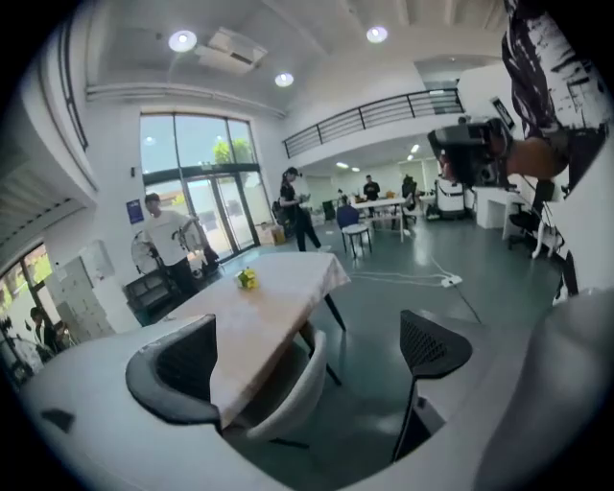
### Point to any table.
(279, 287)

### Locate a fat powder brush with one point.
not in frame

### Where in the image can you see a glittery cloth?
not visible

### I want to know how far the spot at pixel (418, 143) is from the camera. (Unit: cm) No need to be exact. Spell it out.
three hundred fifty-six centimetres

